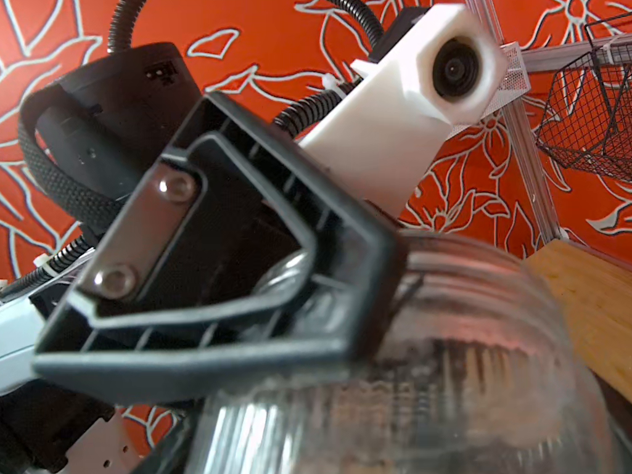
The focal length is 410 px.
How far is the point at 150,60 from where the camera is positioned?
18.9 cm

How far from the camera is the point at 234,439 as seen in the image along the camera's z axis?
0.076 meters

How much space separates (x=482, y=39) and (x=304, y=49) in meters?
0.682

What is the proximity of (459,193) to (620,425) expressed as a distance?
0.831m

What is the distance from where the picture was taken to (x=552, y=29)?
59.2 cm

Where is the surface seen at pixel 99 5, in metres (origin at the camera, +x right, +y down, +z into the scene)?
(-0.314, -0.325, 0.662)

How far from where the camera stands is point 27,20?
0.657m

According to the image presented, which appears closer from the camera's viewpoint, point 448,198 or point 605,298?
point 605,298

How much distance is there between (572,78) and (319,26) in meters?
0.450

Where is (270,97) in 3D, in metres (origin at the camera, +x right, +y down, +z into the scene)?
(-0.075, -0.230, 0.736)

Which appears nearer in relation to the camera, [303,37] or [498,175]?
[303,37]

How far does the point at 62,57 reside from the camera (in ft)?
2.218

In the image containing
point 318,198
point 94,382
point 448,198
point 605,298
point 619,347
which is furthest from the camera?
point 448,198

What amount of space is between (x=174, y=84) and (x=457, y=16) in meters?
0.140

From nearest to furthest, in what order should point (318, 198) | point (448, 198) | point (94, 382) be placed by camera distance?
1. point (318, 198)
2. point (94, 382)
3. point (448, 198)

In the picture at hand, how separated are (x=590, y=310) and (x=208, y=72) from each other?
752mm

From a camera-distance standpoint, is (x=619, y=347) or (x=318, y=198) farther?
(x=619, y=347)

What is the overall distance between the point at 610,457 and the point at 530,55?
28.77 inches

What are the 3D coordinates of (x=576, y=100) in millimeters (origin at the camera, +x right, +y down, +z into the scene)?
(447, -217, 619)

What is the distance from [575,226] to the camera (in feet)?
2.654

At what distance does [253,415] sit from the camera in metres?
0.076

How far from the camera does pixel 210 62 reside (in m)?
0.706

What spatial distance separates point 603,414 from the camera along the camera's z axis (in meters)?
0.069
